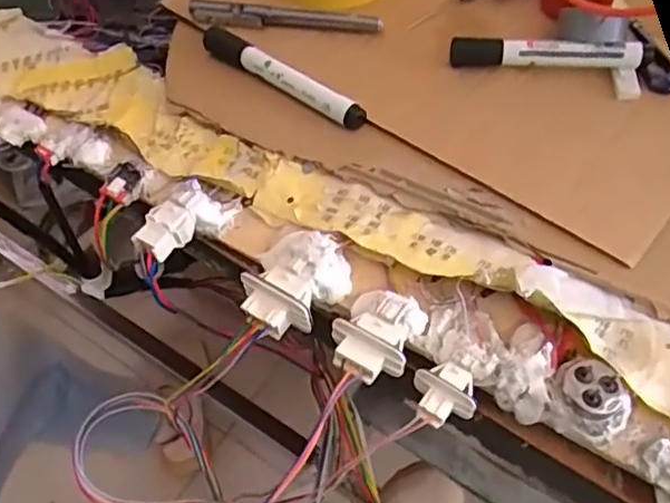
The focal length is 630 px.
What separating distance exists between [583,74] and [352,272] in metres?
0.22

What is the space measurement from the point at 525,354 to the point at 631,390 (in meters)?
0.05

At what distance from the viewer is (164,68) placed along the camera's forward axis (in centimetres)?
44.5

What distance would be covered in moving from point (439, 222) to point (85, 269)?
308 mm

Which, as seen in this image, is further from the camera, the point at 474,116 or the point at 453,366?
the point at 474,116

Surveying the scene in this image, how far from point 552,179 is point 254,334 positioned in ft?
0.64

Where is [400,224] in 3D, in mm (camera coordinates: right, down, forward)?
(38, -16, 364)

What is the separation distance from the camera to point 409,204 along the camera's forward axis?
14.48 inches

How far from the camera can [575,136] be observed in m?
0.39

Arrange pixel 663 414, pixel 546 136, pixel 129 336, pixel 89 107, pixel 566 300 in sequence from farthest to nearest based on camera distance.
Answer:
1. pixel 129 336
2. pixel 89 107
3. pixel 546 136
4. pixel 566 300
5. pixel 663 414

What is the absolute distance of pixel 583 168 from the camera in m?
0.37

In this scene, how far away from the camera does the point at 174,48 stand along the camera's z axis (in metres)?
0.46

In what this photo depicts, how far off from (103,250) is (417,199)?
8.54 inches

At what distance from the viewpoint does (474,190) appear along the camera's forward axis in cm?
37.3

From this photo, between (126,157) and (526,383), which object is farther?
(126,157)

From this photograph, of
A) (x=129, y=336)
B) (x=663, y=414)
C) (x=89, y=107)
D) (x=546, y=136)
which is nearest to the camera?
(x=663, y=414)

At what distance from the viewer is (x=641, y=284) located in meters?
0.33

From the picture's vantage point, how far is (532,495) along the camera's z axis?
18.13 inches

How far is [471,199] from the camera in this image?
368 mm

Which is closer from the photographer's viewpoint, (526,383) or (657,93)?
(526,383)

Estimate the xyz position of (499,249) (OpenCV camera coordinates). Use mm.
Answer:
(93, -1, 352)

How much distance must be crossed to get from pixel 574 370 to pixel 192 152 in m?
0.26

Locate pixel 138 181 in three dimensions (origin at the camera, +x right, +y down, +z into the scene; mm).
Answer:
(-121, -43, 391)
